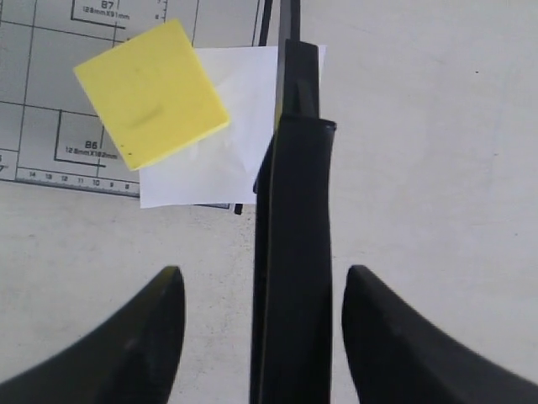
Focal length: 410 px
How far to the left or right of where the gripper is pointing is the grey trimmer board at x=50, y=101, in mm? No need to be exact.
Something like 139 millimeters left.
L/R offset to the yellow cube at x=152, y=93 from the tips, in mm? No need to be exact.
I'd say 59 millimeters left.
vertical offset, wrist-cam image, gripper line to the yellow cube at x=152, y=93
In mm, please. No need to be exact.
Around 40 millimeters up, I think.
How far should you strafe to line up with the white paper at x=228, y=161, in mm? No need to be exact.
Roughly 24 millimeters left for the white paper at x=228, y=161.
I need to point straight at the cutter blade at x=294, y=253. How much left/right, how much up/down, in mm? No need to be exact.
The offset is 8 millimeters right and 17 millimeters up.
